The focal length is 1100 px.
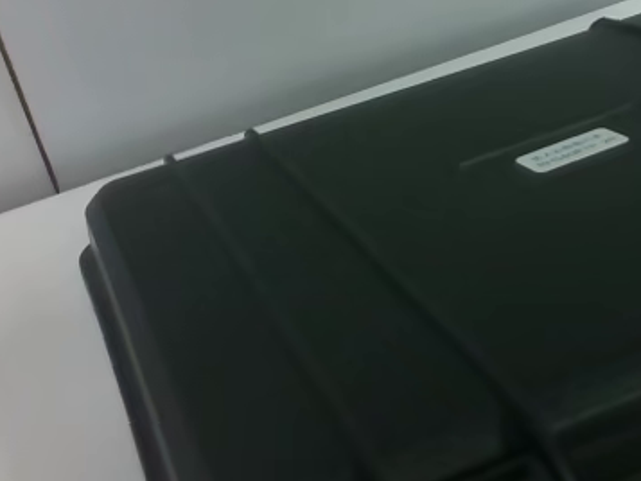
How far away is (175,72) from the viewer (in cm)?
47.8

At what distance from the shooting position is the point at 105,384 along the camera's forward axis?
44.0 centimetres

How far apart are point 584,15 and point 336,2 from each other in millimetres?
154

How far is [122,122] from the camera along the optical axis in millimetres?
491

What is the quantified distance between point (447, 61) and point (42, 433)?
0.261m

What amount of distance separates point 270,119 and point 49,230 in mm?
115

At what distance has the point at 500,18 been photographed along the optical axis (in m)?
0.541

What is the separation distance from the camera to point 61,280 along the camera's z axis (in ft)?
1.555

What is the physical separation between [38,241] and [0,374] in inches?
2.55

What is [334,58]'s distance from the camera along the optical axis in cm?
51.3

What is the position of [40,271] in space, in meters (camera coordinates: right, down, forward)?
(-0.119, 0.013, 0.478)

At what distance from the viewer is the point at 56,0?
421mm

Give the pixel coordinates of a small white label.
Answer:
(573, 149)

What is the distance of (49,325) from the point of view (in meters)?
0.461

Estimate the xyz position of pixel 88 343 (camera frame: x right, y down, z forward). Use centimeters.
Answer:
(-9.3, 4.1, 45.3)
